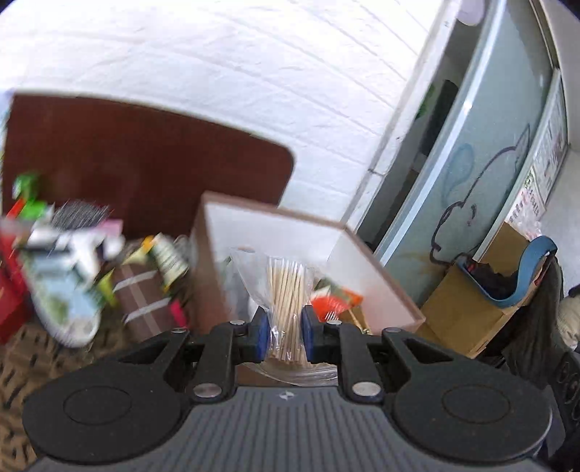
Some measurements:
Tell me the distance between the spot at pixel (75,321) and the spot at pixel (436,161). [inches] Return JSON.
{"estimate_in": 29.6}
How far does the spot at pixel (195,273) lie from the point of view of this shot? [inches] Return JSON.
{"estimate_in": 13.7}
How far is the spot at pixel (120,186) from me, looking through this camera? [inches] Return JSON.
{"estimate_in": 13.3}
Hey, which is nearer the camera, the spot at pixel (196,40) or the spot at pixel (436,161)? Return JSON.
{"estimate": "spot at pixel (196,40)"}
